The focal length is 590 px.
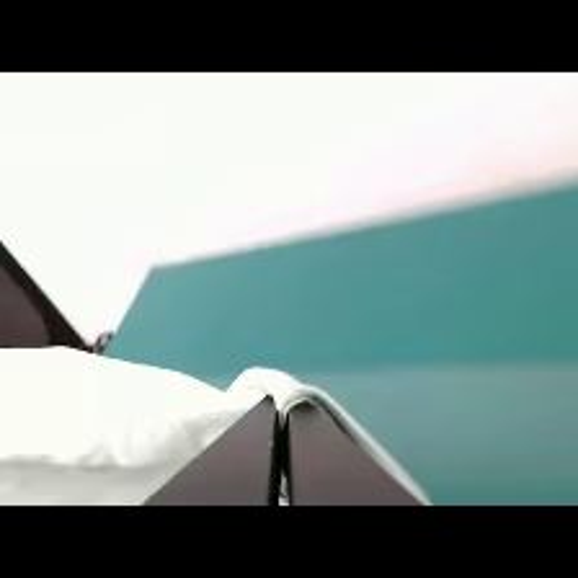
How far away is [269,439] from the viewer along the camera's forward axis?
13.5cm

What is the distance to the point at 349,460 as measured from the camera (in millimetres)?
120

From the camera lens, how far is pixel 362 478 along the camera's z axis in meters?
0.112

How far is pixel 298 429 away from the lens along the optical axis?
0.453ft

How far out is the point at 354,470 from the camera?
4.53 inches

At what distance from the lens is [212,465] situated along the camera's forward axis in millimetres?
119

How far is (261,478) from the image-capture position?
0.377ft

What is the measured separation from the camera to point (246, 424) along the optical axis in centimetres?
14.1
